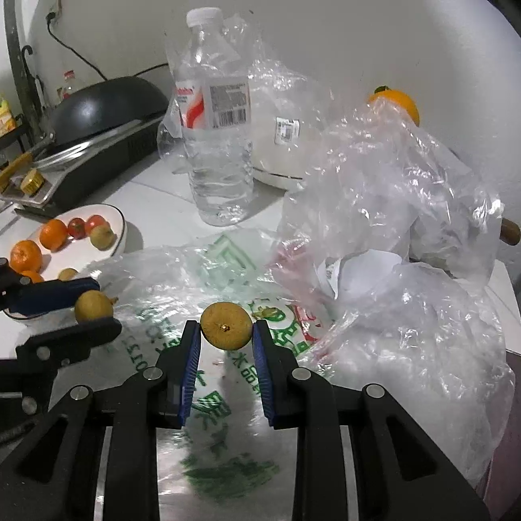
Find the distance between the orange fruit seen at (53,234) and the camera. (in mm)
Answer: Somewhere near 246 millimeters.
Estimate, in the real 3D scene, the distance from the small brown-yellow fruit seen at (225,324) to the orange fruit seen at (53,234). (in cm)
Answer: I get 25.5 centimeters.
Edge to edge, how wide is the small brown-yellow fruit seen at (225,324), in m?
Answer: About 0.024 meters.
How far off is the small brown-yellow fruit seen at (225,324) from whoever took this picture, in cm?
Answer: Maybe 11.3 centimeters.
